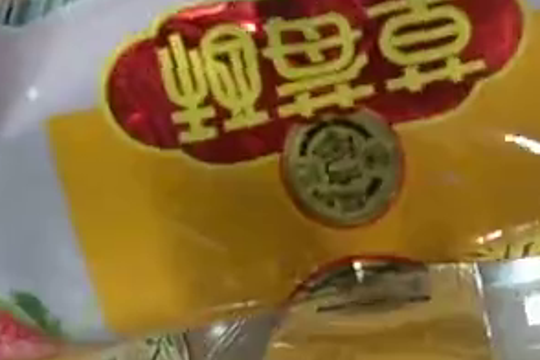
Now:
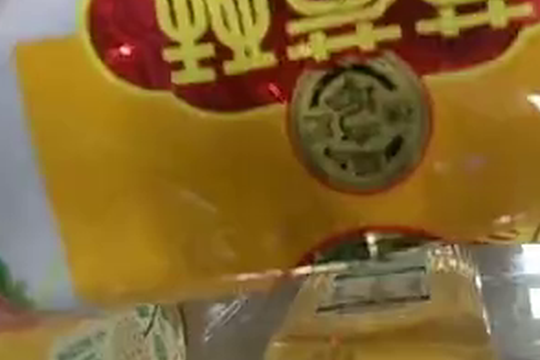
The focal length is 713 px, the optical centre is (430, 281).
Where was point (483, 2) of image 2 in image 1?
[442, 61]
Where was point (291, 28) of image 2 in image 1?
[280, 90]
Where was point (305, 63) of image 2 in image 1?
[294, 119]
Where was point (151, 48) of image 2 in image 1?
[162, 113]
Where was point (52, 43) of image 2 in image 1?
[78, 113]
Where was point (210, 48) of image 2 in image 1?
[211, 110]
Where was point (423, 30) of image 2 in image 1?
[392, 87]
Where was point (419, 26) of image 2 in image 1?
[389, 84]
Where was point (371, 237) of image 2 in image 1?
[358, 265]
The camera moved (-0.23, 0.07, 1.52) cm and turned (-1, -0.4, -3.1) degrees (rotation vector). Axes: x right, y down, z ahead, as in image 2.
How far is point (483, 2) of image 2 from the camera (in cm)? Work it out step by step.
In image 1: (442, 61)
Lens distortion: small
Without the rotation = (442, 61) rotated by (1, 0.4, 3.1) degrees = (459, 48)
Disparity in y = 48 - 2 = 46 px
Pixels from centre = 48 - 281 = -233 px
Depth = (focal length · move down - pixels from centre · move ahead) / disparity = (713 · 0.07 - (-233) · 1.52) / 46 = (49.91 - (-354.16)) / 46 = 404.07 / 46 = 8.8 cm
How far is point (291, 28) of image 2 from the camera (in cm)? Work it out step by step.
In image 1: (280, 90)
Lens distortion: small
Without the rotation = (280, 90) rotated by (1, 0.4, 3.1) degrees = (295, 69)
Disparity in y = 69 - 28 = 41 px
Pixels from centre = 69 - 281 = -212 px
Depth = (focal length · move down - pixels from centre · move ahead) / disparity = (713 · 0.07 - (-212) · 1.52) / 41 = (49.91 - (-322.24)) / 41 = 372.15 / 41 = 9.1 cm
